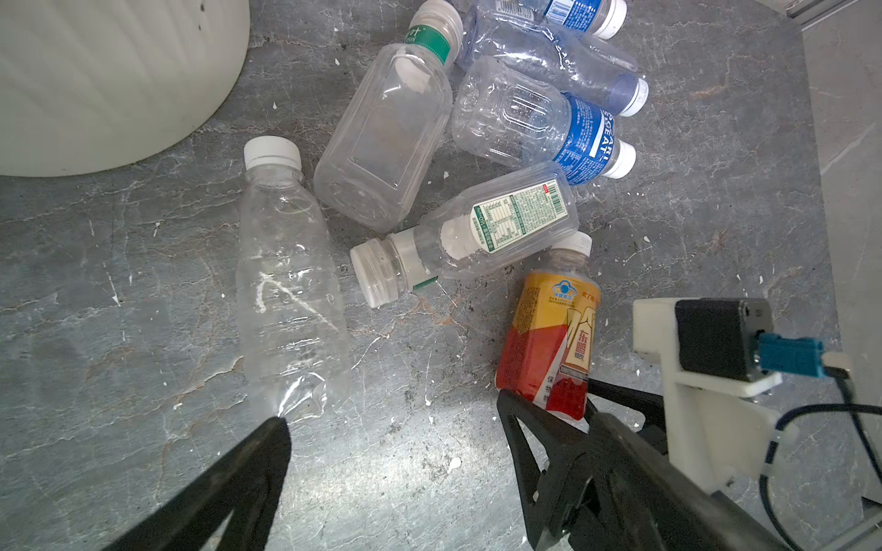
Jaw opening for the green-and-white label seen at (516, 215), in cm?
3 centimetres.
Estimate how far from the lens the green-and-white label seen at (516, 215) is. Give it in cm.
21 centimetres.
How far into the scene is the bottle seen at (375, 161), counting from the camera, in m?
0.18 metres.
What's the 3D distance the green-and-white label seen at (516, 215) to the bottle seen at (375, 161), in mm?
96 millimetres.
